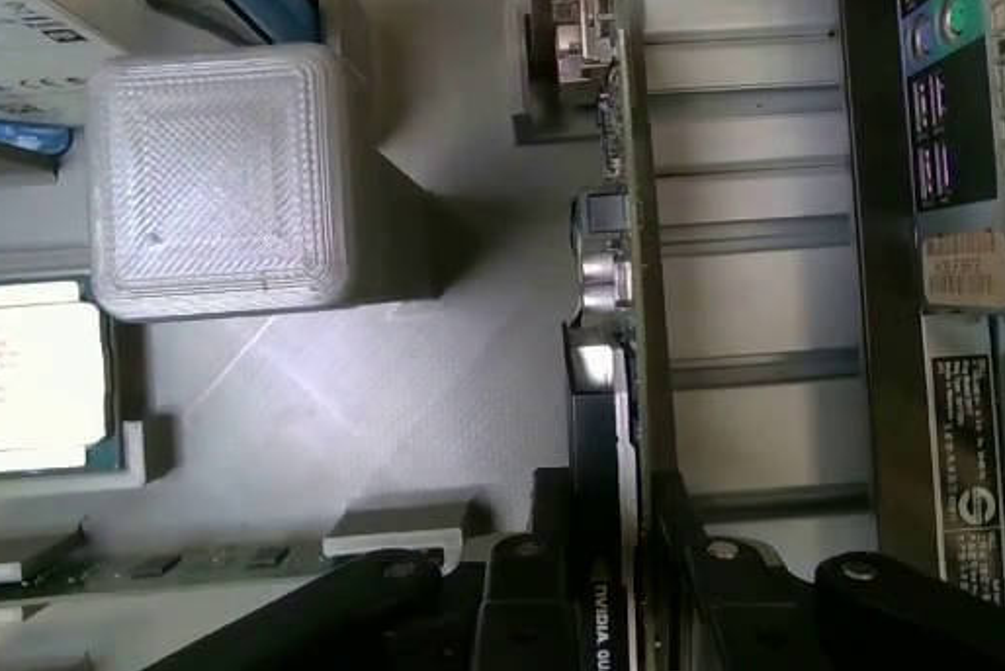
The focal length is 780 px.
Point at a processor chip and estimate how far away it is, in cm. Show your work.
Position in the image: (20, 366)
Edges: (19, 307), (28, 450)
Size in pixels = sqrt((28 - 19)^2 + (450 - 307)^2) = 143 px
Actual size ≈ 3.7 cm
Distance from the camera = focal length * actual size / size in pixels = 780 * 3.7 / 143 = 20.2 cm
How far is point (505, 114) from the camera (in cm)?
22.1
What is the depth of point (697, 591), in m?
0.11
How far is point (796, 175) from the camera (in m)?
0.23
